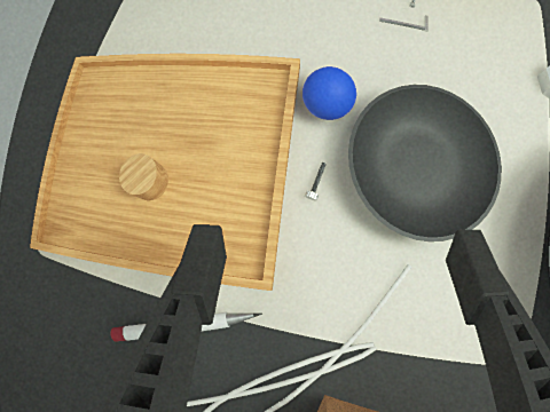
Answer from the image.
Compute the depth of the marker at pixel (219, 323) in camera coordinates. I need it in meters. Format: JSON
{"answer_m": 0.251}

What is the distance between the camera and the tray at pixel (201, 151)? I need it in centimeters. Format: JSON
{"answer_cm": 28.0}

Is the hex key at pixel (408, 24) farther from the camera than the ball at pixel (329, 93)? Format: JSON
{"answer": true}

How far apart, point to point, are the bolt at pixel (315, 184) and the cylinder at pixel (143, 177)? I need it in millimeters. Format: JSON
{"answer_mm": 123}

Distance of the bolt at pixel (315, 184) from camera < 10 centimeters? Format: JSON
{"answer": false}

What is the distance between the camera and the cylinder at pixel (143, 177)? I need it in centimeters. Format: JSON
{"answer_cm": 25.5}

